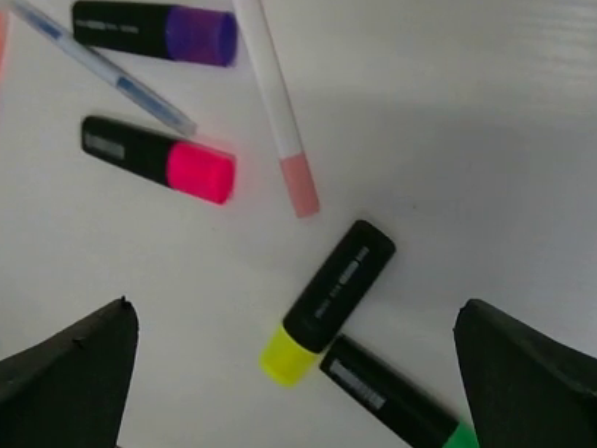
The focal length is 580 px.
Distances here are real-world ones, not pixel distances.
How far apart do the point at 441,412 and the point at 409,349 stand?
0.034 meters

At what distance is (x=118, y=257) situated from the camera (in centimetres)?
37.0

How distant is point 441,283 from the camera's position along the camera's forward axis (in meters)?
0.266

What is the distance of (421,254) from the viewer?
26.6cm

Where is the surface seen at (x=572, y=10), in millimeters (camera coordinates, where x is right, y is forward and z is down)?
(101, 208, -78)

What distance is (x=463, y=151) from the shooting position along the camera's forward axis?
24.3 cm

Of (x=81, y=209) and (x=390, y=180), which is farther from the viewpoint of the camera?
(x=81, y=209)

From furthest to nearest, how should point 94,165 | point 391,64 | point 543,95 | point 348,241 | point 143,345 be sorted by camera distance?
point 143,345 → point 94,165 → point 348,241 → point 391,64 → point 543,95

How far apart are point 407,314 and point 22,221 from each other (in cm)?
28.5

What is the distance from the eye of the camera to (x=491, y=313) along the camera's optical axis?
0.130m

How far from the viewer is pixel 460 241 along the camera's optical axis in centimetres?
25.5

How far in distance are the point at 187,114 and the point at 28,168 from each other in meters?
0.148

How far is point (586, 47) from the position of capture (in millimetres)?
209

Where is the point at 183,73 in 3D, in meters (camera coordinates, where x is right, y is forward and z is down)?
(-0.060, 0.302, -0.079)

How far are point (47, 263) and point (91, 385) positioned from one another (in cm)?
32.4

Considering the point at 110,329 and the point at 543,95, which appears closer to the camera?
the point at 110,329

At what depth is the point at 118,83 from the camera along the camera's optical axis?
325 millimetres

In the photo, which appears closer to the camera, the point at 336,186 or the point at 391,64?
the point at 391,64

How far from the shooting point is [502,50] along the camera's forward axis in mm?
224

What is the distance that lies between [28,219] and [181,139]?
161mm

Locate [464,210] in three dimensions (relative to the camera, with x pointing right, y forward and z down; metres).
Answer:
(0.073, 0.250, -0.006)

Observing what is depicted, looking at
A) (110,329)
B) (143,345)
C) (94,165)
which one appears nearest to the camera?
(110,329)

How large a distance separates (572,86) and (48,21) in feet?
0.945
